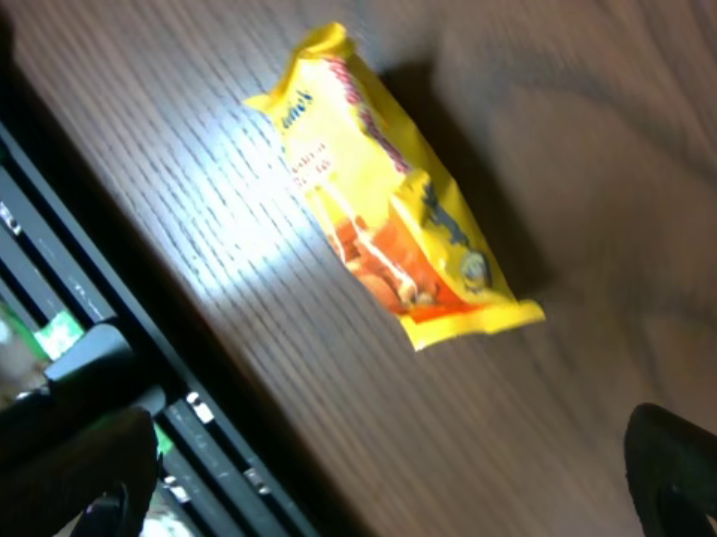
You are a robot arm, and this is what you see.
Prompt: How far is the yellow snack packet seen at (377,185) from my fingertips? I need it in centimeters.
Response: 8.1 cm, roughly.

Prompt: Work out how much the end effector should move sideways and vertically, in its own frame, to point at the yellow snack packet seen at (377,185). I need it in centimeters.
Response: You'd move 0.3 cm to the left and 3.2 cm up.

